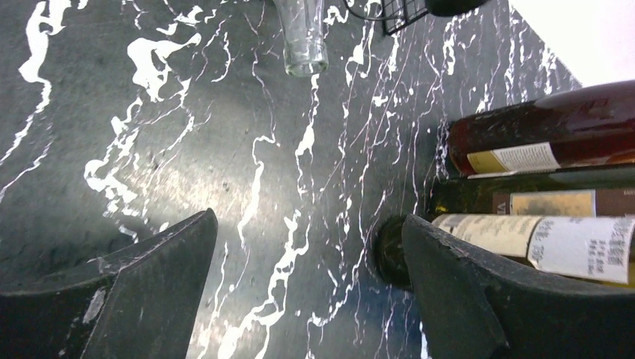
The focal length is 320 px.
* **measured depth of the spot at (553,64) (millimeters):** 601
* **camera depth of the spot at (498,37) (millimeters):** 483
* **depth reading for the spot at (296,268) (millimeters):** 255
